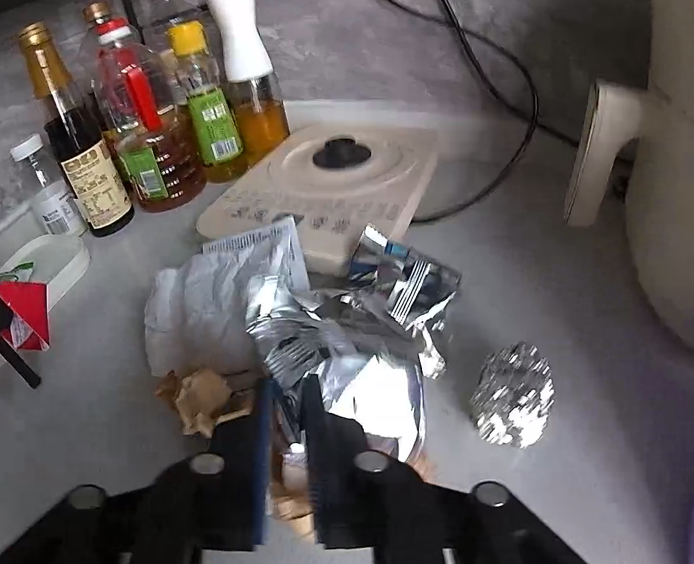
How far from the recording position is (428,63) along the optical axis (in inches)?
14.25

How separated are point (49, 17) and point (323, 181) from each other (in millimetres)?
416

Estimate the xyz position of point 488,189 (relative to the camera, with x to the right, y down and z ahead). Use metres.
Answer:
(0.118, -0.075, 0.306)

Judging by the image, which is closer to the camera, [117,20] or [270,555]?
[270,555]

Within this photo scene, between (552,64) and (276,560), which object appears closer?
(276,560)

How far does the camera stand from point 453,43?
13.23 inches

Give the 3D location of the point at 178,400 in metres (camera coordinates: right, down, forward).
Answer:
(-0.067, 0.049, 0.146)

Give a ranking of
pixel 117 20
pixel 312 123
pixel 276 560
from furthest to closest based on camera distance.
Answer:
pixel 312 123 > pixel 117 20 > pixel 276 560

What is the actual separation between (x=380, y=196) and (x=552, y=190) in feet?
0.592

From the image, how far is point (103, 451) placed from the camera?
191 mm

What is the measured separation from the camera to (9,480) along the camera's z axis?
167mm

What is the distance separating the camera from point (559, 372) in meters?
0.207

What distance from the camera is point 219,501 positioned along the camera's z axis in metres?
0.064

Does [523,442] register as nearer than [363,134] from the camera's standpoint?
Yes

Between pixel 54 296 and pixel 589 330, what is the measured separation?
439 mm

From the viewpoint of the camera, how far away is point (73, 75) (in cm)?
36.7

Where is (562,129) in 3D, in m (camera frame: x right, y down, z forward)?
(0.229, -0.154, 0.345)

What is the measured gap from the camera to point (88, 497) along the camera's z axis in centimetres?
5.4

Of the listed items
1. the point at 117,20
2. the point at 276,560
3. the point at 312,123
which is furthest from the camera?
the point at 312,123

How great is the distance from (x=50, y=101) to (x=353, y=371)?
1.257ft

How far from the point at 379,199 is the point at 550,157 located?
20.4 centimetres

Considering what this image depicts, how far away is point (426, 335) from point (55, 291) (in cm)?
32.5

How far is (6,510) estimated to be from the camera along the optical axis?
15.0cm
